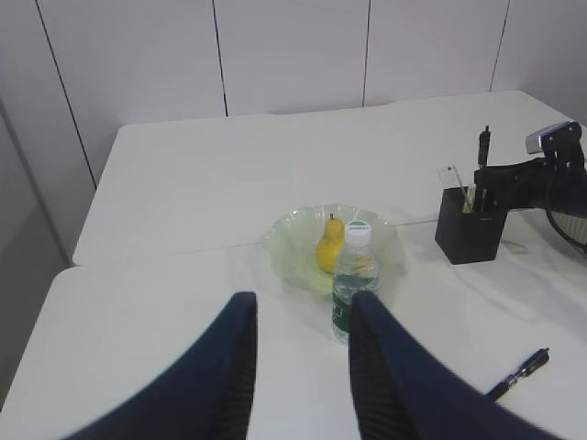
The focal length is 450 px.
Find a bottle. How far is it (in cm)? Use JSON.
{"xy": [355, 268], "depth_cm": 54.5}
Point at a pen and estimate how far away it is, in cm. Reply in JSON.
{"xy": [541, 357], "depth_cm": 57.3}
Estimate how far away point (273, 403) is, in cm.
54.1
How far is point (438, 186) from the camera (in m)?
0.941
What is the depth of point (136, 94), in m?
1.208
